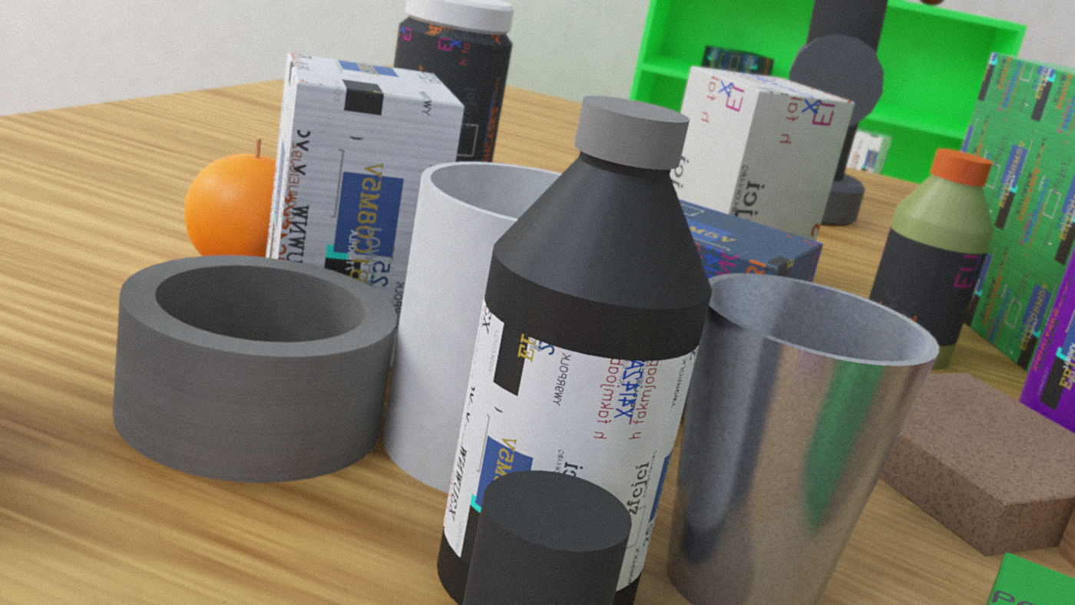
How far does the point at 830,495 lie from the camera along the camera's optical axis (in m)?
0.322

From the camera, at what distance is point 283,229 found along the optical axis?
0.448m

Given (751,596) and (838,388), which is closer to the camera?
(838,388)

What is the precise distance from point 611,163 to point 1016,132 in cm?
49.5

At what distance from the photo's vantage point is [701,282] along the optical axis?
302mm

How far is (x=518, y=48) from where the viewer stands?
2.986 metres

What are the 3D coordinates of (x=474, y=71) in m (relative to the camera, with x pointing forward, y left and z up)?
(0.569, 0.033, 0.121)

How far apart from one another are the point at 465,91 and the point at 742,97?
181 millimetres

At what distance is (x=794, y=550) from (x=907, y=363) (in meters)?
0.067

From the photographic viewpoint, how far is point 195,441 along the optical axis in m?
0.368

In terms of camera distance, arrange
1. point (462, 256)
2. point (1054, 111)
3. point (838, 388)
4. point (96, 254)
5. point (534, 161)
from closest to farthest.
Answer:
point (838, 388), point (462, 256), point (96, 254), point (1054, 111), point (534, 161)

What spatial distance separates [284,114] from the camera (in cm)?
48.2

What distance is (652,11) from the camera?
2284 millimetres

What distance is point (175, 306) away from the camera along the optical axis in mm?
418

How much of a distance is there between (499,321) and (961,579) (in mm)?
215

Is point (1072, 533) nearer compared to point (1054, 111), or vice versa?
point (1072, 533)

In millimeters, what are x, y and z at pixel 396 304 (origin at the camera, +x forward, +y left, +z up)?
(473, 61, -1)
